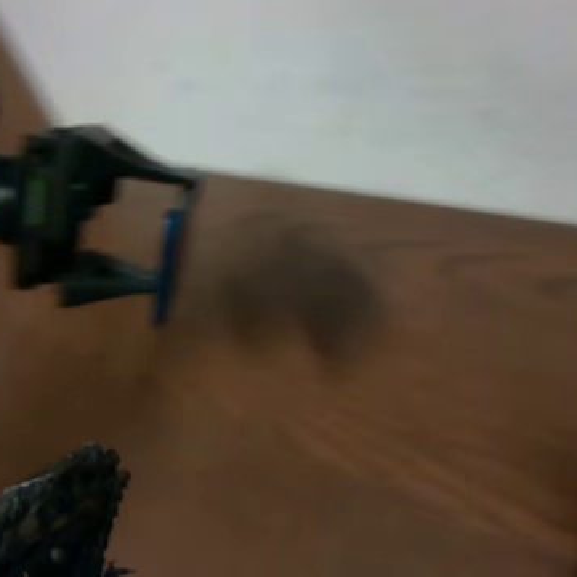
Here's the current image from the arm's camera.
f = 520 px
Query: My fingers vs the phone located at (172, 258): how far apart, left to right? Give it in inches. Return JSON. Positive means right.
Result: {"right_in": -4.3}
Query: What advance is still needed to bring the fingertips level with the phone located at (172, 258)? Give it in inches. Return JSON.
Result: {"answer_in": 8.3}
